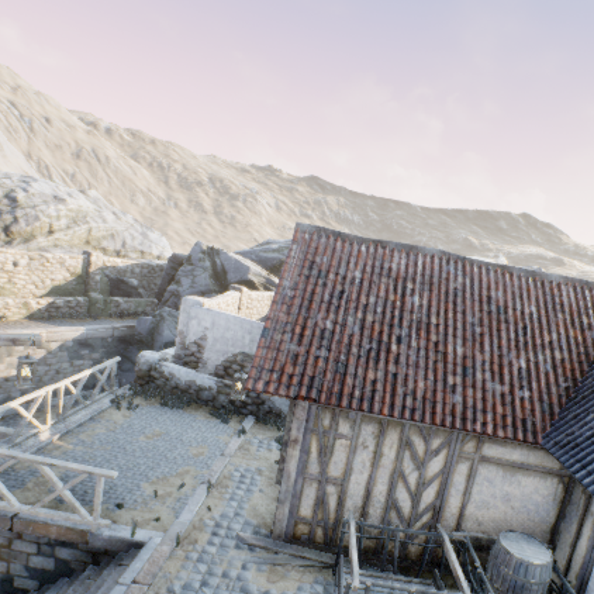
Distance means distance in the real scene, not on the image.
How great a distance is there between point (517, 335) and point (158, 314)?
1876 centimetres

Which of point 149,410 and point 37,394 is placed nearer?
point 37,394

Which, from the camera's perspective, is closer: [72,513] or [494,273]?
[72,513]

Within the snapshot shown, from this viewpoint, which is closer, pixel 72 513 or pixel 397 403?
pixel 397 403

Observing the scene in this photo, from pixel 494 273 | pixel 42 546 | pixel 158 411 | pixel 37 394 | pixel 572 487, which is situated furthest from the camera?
pixel 158 411

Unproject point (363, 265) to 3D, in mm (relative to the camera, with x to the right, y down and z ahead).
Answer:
(1521, -669, 9957)

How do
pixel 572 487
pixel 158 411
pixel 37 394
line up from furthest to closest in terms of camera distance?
pixel 158 411 > pixel 37 394 > pixel 572 487

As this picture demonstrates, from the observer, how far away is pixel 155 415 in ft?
44.1

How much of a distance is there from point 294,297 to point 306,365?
160 cm

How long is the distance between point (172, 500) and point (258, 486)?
1.91 meters

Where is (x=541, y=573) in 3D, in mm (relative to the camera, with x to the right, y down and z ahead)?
(4018, 4565, 6602)

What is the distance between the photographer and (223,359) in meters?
15.1

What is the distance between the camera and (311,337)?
8661 millimetres

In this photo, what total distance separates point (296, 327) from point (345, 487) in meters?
3.14

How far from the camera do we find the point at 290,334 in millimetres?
8719

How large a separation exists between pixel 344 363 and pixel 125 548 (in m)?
5.03

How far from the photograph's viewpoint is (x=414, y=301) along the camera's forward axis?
30.4 feet

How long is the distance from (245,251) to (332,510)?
23.2 meters

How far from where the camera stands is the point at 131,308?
26693mm

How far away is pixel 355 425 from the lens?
7.86m

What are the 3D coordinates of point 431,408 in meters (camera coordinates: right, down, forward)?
(2.43, 2.03, 7.73)

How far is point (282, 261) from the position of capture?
29696mm

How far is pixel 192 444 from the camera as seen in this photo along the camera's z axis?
12.0m
